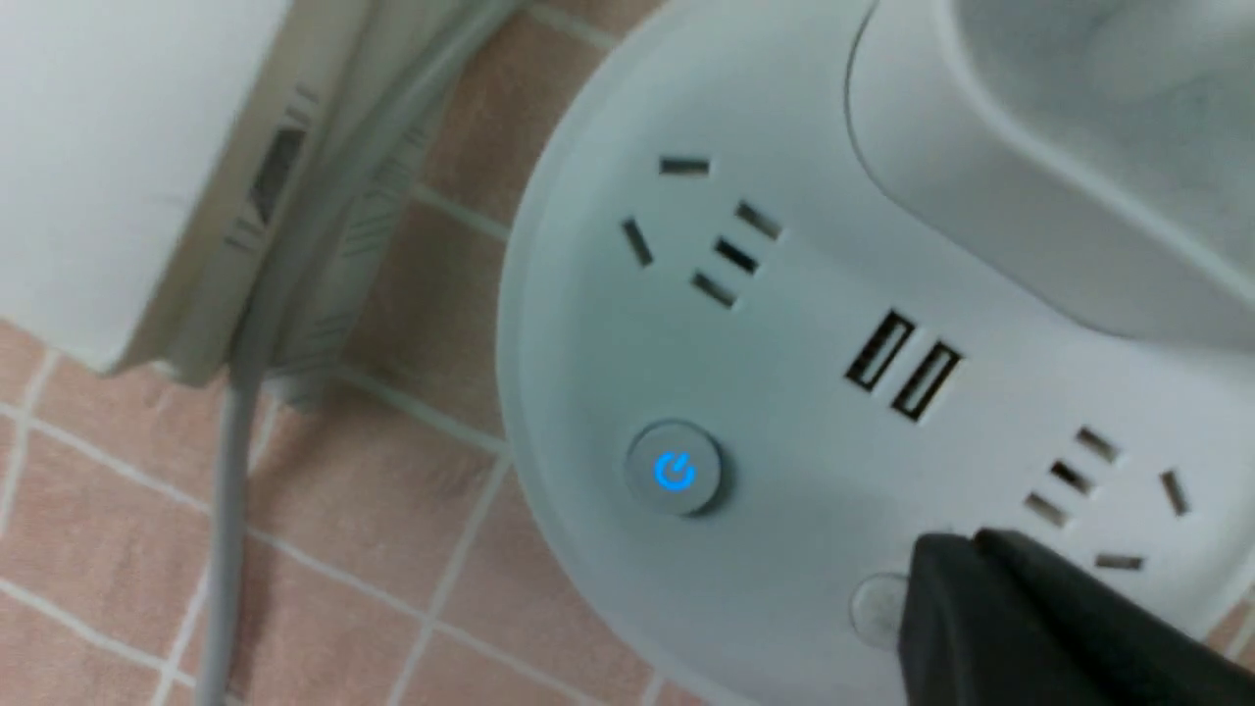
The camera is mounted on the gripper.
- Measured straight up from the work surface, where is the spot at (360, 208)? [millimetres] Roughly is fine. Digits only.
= 0
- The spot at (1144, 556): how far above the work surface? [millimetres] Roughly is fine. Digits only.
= 28
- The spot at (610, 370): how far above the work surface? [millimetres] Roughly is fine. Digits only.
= 29
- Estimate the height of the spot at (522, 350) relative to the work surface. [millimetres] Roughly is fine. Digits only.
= 27
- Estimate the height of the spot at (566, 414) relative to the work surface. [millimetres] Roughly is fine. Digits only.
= 28
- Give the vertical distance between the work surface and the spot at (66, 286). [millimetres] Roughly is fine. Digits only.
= 36
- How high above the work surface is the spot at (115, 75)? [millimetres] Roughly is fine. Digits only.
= 36
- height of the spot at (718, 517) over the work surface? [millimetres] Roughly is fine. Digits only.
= 29
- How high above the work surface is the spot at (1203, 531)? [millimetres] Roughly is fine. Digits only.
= 27
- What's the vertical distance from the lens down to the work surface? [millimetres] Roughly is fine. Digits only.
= 171
